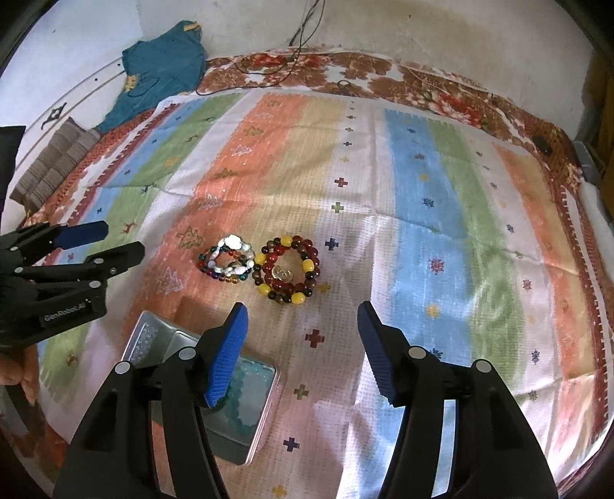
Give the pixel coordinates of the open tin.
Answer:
[253,433]

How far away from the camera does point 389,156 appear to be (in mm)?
385

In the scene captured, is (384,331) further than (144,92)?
No

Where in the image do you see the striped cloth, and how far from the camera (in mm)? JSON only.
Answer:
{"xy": [441, 230], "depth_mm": 299}

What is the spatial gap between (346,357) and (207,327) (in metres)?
0.154

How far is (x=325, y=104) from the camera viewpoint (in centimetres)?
49.7

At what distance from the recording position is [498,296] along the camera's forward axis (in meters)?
0.243

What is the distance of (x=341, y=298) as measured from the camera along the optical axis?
0.824 ft

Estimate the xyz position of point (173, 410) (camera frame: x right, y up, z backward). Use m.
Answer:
(-0.039, -0.047, -0.049)

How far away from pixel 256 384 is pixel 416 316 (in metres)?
0.186

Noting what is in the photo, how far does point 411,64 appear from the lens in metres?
0.584

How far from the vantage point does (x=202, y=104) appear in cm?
53.5

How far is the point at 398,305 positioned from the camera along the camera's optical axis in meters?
0.248

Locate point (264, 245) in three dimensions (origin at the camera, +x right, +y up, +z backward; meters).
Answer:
(-0.053, 0.007, -0.292)

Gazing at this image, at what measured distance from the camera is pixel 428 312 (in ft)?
0.794

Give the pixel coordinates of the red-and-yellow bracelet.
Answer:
(288, 270)

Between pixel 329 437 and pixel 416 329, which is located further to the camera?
pixel 416 329

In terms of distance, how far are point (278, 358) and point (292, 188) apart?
0.230 metres

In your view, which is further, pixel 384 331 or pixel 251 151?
pixel 251 151

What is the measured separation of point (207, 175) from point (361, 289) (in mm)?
306
